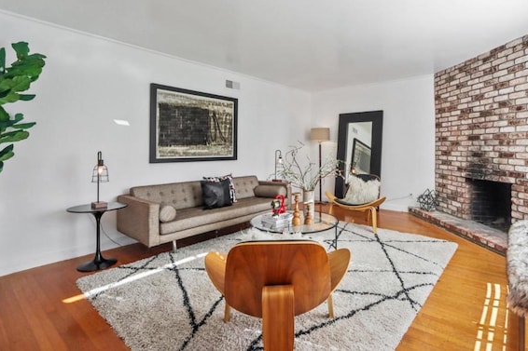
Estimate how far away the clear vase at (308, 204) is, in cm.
307.0
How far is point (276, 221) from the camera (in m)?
2.938
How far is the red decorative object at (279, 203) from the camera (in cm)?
305.1
